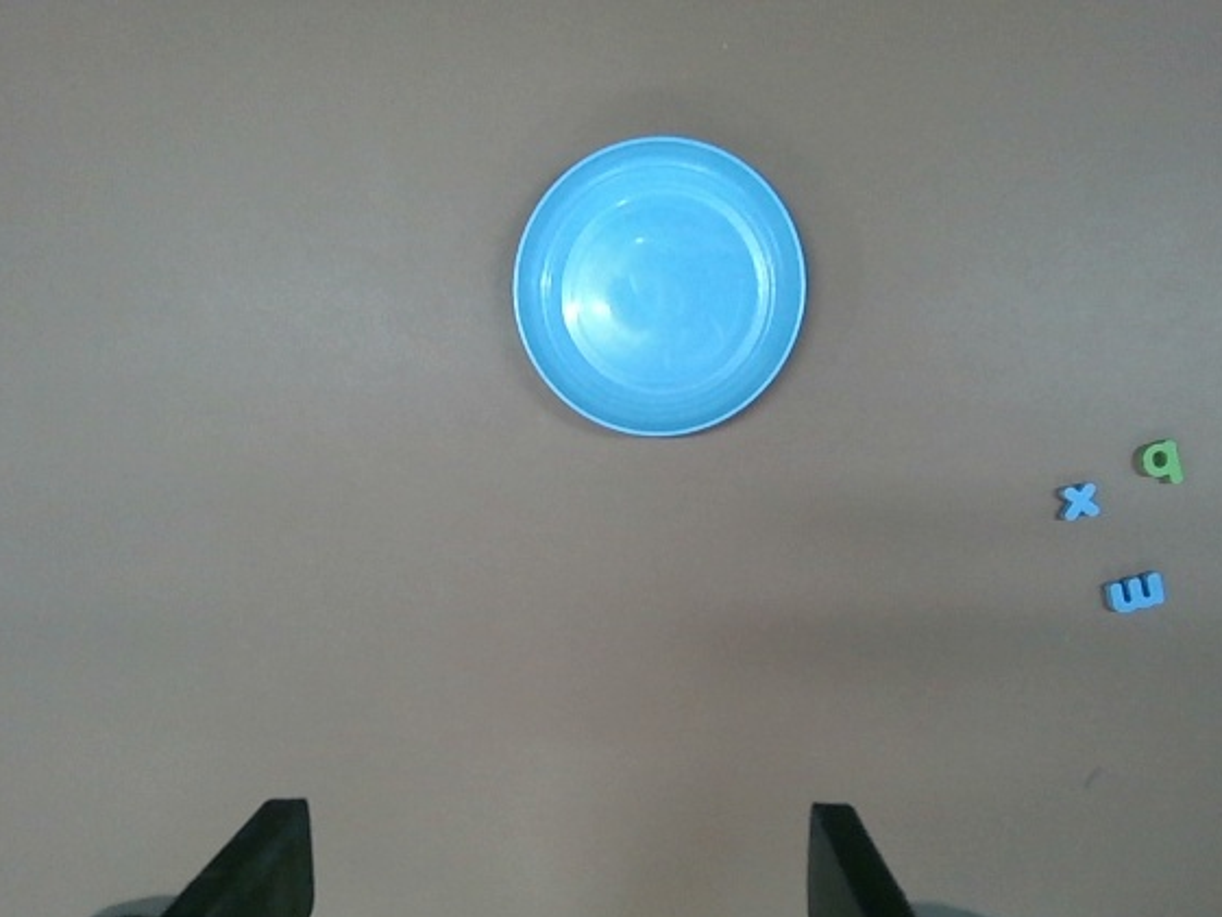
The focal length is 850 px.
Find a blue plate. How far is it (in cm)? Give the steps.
Pixel: (661, 260)
Opposite edges: (660, 138), (660, 434)
Span in the image = 434 - 138 = 296 px
Actual span ≈ 19.8 cm
Depth = focal length · actual span / span in the image = 850 · 19.8 / 296 = 56.9 cm
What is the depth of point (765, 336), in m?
0.589
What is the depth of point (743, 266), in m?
0.589
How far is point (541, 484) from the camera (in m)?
0.624
